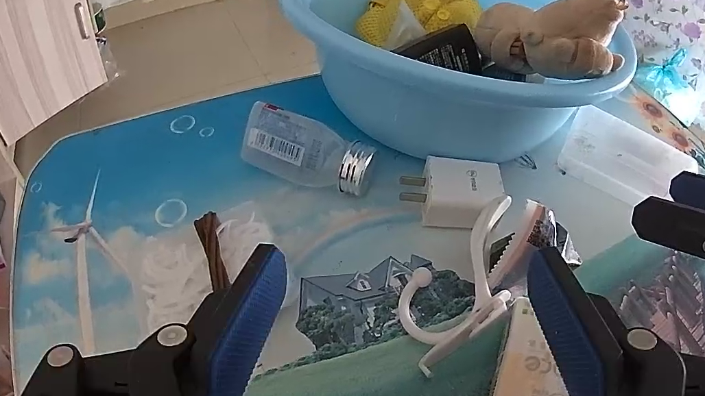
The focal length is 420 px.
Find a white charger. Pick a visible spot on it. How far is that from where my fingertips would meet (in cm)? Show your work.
Where the fingertips would meet: pixel (404, 250), depth ≈ 13.1 cm
White charger: pixel (461, 189), depth ≈ 23.2 cm
Ahead = object depth - fingertip depth = 23.2 - 13.1 = 10.1 cm
Right of the fingertips ≈ 3.1 cm
Down from the fingertips ≈ -0.8 cm
Distance = √(ahead² + right² + down²) = √(10.1² + 3.1² + (-0.8)²) = 10.6 cm
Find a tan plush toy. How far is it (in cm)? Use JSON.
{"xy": [553, 35], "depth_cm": 21.7}
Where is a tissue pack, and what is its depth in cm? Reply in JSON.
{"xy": [529, 360], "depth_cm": 16.3}
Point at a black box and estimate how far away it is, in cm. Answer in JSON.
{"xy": [444, 55], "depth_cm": 28.4}
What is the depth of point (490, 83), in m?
0.19
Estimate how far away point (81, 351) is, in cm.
14.5
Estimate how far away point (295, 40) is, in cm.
135.3
